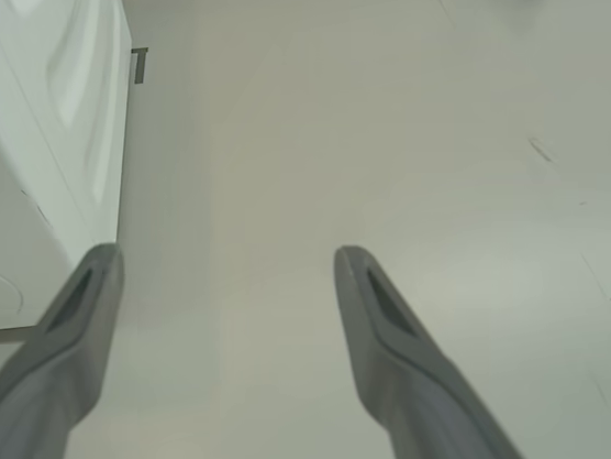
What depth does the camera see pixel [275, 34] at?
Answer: About 71.9 cm.
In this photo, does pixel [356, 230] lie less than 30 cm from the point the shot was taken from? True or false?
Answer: False.
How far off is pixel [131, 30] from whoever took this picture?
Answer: About 72.4 cm.
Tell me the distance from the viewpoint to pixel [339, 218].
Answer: About 54.0 cm.
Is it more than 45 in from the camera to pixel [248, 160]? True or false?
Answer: False.
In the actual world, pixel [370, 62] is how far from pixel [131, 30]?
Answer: About 33.5 cm.
